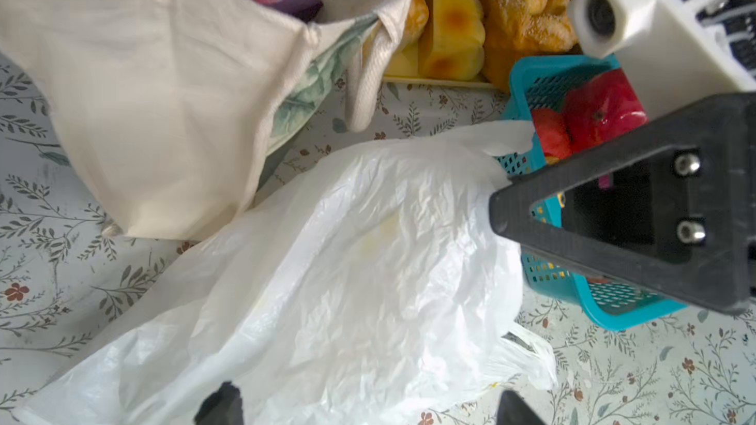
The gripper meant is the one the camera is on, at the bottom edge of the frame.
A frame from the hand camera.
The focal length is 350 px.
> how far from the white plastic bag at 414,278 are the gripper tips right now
Roughly 8.3 cm
